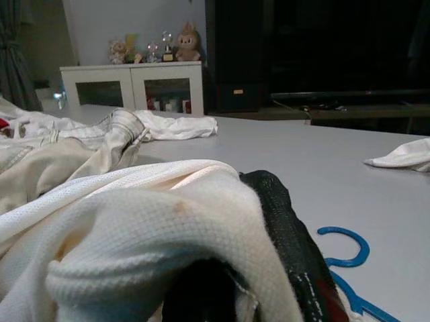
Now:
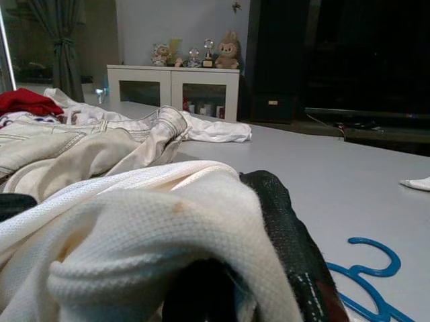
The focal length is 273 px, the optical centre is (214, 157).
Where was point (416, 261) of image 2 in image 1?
[383, 245]
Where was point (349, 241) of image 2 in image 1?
[318, 232]
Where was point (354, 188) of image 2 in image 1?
[321, 174]
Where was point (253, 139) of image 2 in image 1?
[219, 133]
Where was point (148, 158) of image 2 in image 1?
[105, 167]
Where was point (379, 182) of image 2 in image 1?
[344, 164]
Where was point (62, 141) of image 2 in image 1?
[3, 159]
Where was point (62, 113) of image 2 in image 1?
[8, 126]
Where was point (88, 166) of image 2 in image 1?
[33, 185]
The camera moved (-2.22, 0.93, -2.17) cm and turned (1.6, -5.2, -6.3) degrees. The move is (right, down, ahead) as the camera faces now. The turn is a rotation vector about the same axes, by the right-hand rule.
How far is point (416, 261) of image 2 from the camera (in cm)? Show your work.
Same point in image 1: (383, 245)
Lens distortion: small
Corrected for the turn = (383, 245) rotated by (-1.6, 5.2, 6.3) degrees = (409, 280)
Parallax in y = 280 - 261 = 19 px
Pixels from centre = 280 - 157 = 123 px
Depth = (focal length × move down - pixels from centre × move ahead) / parallax = (273 × 0.93 - 123 × (-2.17)) / 19 = (253.89 - (-266.91)) / 19 = 520.8 / 19 = 27.4 cm
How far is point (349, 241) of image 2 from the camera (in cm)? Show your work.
Same point in image 1: (318, 232)
Lens distortion: small
Corrected for the turn = (318, 232) rotated by (-1.6, 5.2, 6.3) degrees = (339, 256)
Parallax in y = 256 - 241 = 15 px
Pixels from centre = 256 - 157 = 99 px
Depth = (focal length × move down - pixels from centre × move ahead) / parallax = (273 × 0.93 - 99 × (-2.17)) / 15 = (253.89 - (-214.83)) / 15 = 468.72 / 15 = 31.2 cm
